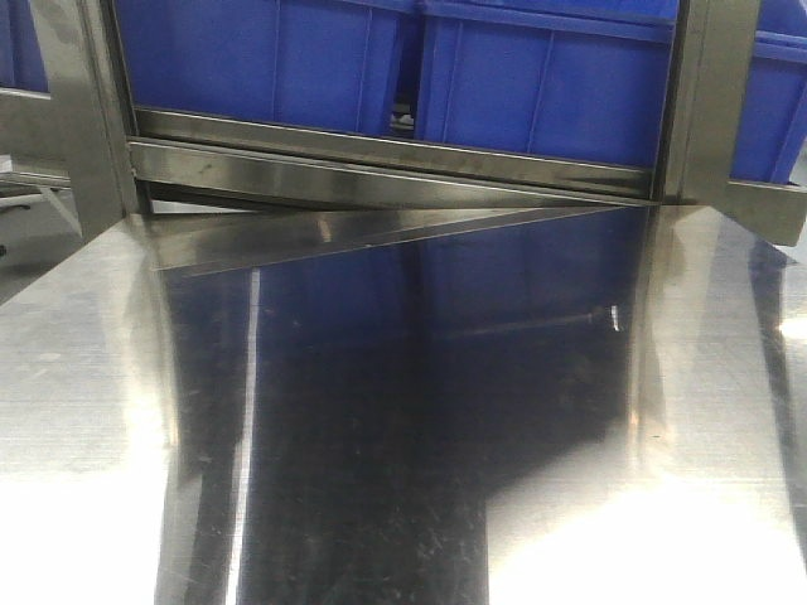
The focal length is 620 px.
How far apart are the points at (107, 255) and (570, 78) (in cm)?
55.1
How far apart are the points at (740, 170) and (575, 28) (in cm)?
26.7
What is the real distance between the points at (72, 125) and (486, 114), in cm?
44.3
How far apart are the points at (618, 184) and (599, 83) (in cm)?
11.5
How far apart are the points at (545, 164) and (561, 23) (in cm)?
15.0
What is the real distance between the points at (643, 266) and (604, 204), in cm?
9.3
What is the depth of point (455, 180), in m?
0.710
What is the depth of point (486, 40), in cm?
68.5
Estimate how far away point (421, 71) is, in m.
0.720
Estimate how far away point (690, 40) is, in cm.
61.4
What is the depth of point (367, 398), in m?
0.341
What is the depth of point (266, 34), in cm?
70.4
